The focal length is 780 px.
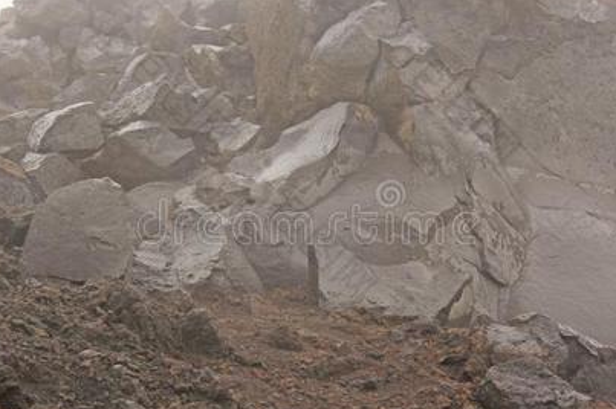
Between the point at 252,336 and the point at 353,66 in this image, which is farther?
the point at 353,66

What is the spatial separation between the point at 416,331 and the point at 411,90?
6712 millimetres

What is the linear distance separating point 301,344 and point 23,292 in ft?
13.5

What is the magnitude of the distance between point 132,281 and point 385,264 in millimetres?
5035

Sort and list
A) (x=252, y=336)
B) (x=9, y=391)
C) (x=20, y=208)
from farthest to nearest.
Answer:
(x=20, y=208)
(x=252, y=336)
(x=9, y=391)

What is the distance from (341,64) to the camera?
59.6 ft

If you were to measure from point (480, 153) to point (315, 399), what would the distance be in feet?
31.2

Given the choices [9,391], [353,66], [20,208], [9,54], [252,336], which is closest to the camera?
[9,391]

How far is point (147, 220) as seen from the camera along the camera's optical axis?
1625 centimetres

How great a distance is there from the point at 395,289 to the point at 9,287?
721 centimetres

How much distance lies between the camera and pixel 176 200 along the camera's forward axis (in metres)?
16.7

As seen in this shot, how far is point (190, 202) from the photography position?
1647cm

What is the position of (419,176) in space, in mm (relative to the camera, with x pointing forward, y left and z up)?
(17057, -2424, 613)

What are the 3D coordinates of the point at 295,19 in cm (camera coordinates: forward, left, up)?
(1994, 31, 470)

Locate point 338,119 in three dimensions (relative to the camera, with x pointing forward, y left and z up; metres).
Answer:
(17.55, -0.68, 1.89)

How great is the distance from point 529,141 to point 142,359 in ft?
39.4

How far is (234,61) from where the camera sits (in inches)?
846

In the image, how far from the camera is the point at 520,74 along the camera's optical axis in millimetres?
18730

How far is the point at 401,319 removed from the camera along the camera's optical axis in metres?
14.5

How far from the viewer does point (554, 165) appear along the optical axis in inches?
720

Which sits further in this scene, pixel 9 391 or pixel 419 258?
pixel 419 258

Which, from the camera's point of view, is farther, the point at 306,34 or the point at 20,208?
the point at 306,34

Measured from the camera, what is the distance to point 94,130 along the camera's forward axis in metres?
17.8
